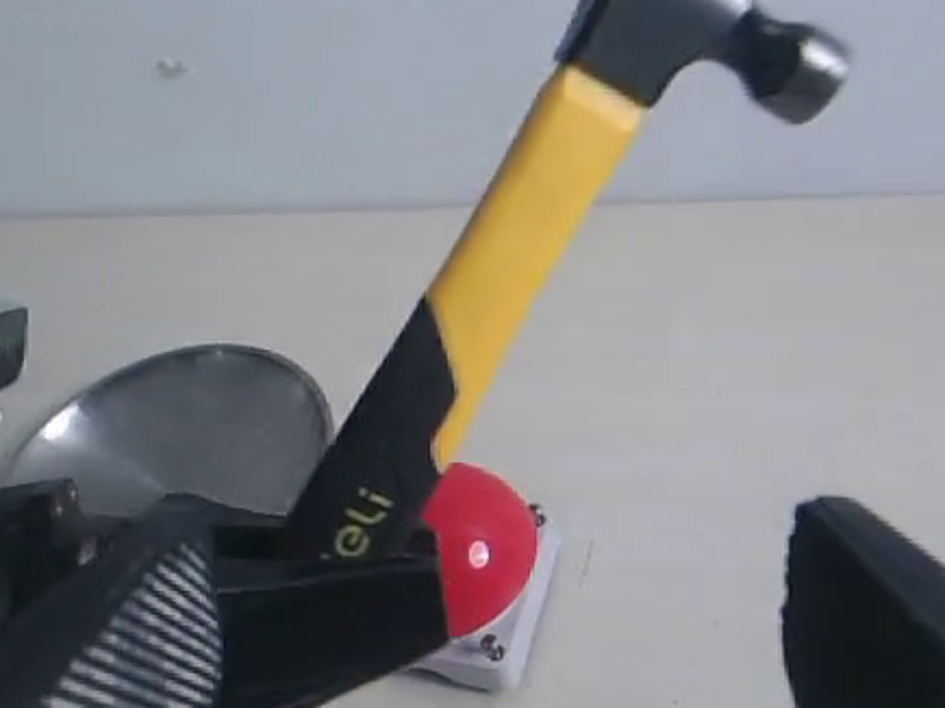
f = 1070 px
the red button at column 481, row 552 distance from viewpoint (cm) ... 47.7
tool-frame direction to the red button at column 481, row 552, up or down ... down
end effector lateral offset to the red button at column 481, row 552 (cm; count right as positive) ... -0.3
